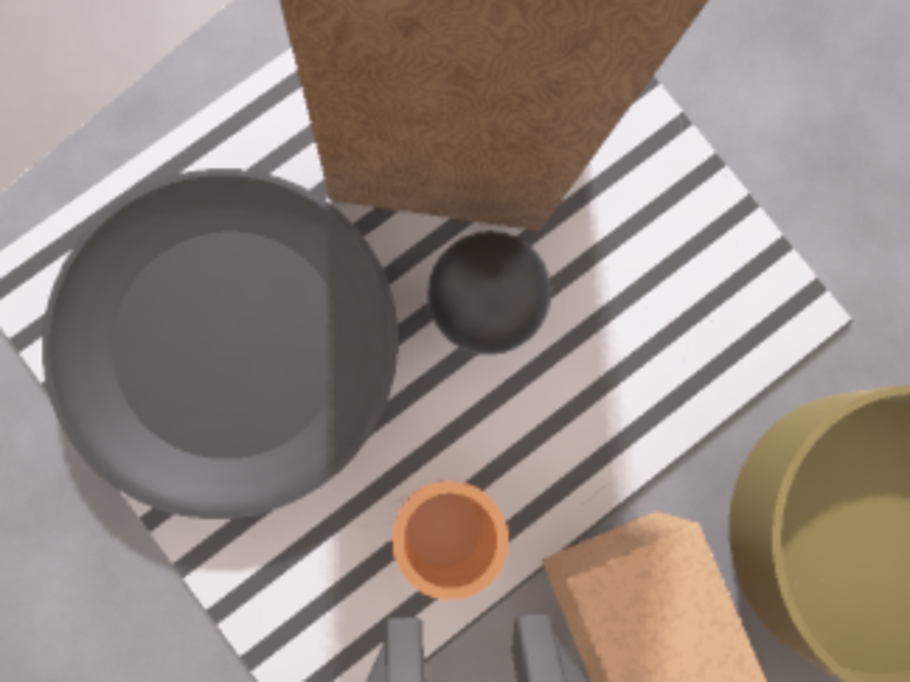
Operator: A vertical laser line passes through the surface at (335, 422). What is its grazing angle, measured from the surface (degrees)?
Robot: 64 deg
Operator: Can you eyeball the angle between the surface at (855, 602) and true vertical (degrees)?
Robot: 90 deg
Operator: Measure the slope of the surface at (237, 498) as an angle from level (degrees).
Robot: 36 deg
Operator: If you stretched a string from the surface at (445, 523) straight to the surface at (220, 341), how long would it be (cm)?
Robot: 14.1 centimeters
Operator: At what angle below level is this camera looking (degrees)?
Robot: 80 deg
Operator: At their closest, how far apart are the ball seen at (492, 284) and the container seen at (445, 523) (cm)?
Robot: 5.9 centimeters
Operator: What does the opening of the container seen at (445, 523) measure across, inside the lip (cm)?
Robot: 4.0 centimeters
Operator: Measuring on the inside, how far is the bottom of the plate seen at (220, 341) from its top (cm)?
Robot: 1.5 centimeters
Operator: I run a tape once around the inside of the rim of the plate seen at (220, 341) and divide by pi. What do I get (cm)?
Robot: 15.8 centimeters
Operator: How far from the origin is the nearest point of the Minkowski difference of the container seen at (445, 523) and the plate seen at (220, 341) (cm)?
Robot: 3.1 centimeters
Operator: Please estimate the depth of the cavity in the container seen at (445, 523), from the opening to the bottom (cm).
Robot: 3.7 centimeters
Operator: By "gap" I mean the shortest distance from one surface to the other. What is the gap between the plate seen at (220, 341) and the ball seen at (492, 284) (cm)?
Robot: 1.6 centimeters
